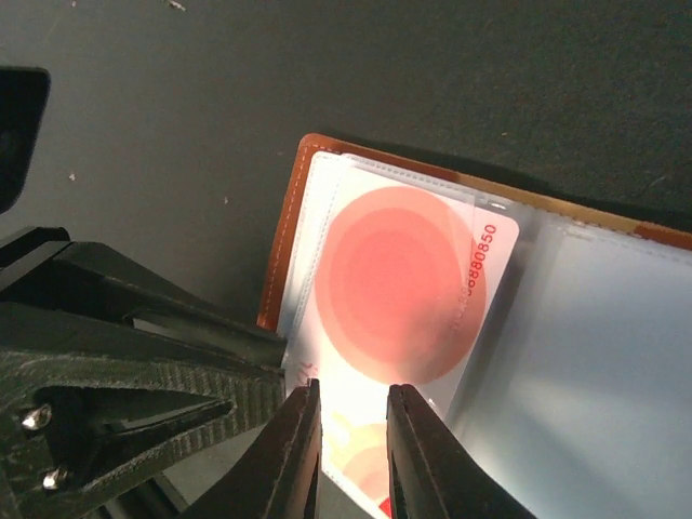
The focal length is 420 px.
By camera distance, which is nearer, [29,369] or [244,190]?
[29,369]

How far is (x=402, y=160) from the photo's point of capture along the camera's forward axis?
12.7cm

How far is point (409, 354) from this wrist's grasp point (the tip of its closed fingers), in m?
0.026

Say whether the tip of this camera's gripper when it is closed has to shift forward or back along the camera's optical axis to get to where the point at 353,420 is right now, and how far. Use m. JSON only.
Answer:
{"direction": "forward", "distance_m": 0.029}

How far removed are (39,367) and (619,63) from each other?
151 millimetres

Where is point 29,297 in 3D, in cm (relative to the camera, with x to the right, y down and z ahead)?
(-9.1, 1.1, 12.2)

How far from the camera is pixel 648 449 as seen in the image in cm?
8.8

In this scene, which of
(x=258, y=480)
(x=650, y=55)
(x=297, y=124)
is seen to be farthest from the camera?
(x=297, y=124)

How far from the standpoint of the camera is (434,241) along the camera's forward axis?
0.109 metres

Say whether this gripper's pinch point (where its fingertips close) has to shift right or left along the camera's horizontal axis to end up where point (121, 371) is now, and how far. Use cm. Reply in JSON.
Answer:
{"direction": "left", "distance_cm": 5.8}

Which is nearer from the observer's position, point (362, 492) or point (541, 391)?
point (541, 391)

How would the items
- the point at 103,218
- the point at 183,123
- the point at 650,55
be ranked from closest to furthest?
the point at 650,55 → the point at 183,123 → the point at 103,218

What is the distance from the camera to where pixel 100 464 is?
0.394ft

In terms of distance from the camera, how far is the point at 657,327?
0.285ft

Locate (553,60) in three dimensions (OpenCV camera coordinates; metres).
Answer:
(0.052, -0.049, 0.103)

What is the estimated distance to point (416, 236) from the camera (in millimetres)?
112

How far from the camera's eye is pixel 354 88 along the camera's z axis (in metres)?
0.139

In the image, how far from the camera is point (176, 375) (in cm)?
11.2

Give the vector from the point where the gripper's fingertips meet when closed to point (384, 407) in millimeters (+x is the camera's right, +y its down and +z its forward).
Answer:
(9, 8, 23)

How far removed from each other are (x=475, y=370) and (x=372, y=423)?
0.033m

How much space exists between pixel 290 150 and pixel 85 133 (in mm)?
177

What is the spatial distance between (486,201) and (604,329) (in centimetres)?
3.9

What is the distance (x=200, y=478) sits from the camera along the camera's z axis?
18.5 centimetres

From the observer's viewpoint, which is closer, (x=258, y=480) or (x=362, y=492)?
(x=258, y=480)

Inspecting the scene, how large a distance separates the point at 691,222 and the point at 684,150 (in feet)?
0.049

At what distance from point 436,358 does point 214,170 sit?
12.4 cm

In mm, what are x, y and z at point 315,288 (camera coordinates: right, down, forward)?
(-8, 9, 134)
